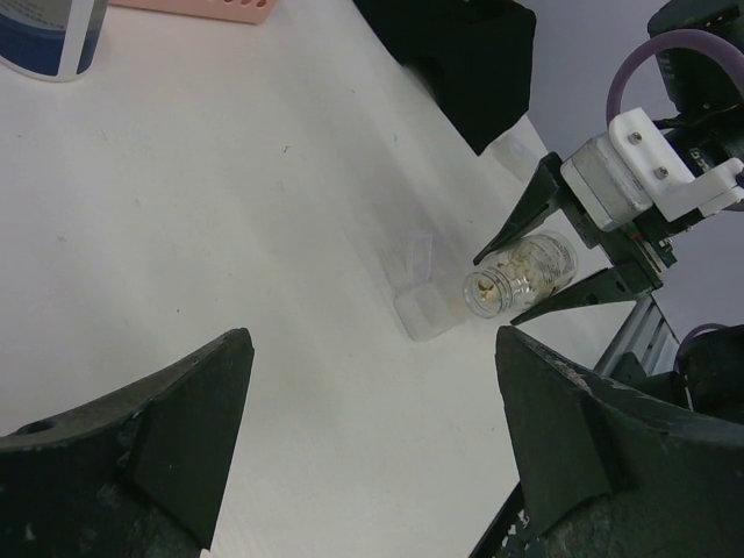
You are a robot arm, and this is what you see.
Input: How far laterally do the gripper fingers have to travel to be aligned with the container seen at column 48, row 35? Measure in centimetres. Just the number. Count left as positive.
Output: +15.6
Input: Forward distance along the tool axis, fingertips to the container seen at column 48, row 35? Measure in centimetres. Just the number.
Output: 14.9
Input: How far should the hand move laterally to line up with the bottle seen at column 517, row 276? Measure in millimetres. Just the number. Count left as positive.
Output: -100
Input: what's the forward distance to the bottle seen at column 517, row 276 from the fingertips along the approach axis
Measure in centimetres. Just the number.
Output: 12.1
